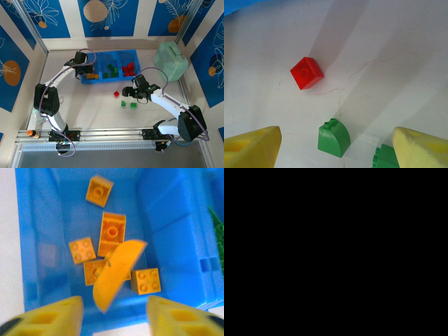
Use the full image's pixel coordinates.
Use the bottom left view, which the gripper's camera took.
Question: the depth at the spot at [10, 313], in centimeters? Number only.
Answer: 19.3

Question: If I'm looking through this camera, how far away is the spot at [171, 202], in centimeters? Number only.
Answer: 14.7

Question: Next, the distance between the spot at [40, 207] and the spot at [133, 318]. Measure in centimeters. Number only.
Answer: 15.4

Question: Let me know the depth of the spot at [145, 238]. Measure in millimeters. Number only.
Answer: 220

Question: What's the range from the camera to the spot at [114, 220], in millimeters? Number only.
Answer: 183

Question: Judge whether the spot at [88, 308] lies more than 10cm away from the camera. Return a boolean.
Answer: True

